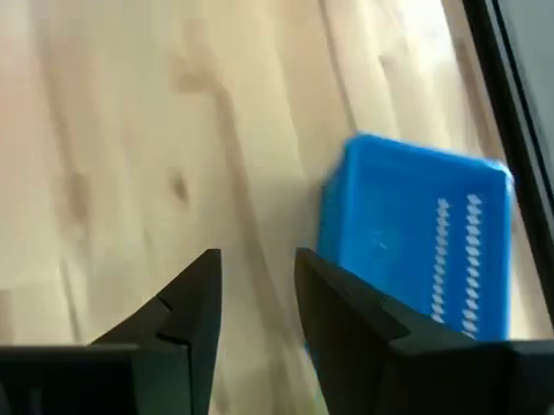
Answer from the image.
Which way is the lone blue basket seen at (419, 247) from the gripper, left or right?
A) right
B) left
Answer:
A
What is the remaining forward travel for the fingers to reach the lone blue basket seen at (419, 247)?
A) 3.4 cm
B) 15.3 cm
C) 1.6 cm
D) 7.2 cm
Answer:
B
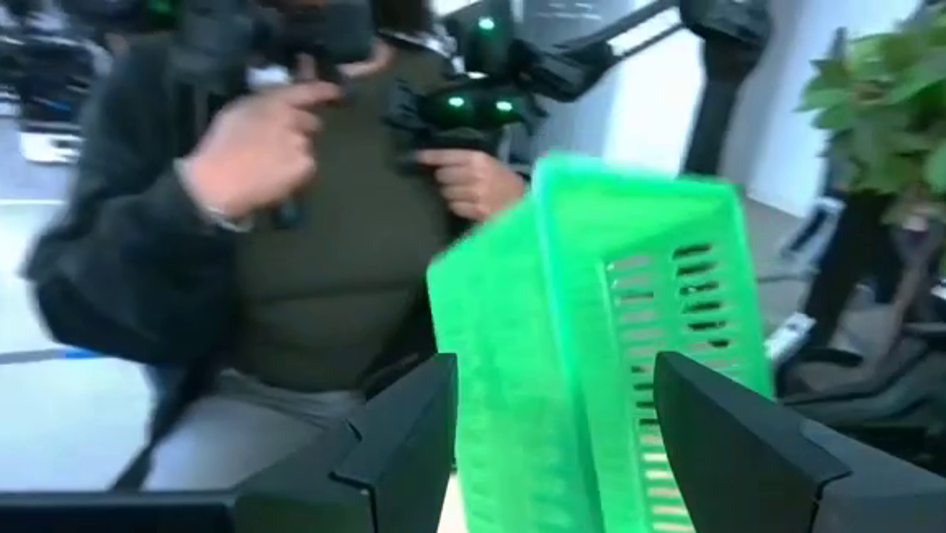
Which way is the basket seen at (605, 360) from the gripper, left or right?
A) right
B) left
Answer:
A
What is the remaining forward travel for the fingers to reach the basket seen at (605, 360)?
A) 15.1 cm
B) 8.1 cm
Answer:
B
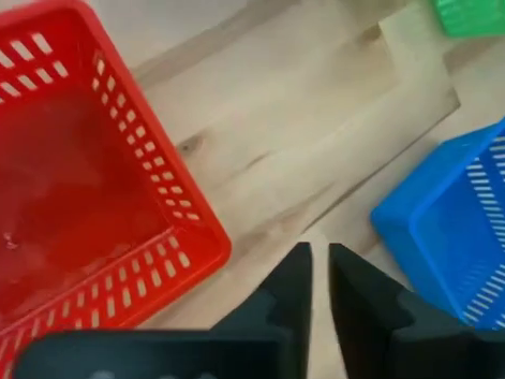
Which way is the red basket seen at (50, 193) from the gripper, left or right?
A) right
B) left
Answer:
B
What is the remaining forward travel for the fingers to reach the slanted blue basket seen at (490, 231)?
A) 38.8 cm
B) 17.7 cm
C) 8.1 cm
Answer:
B
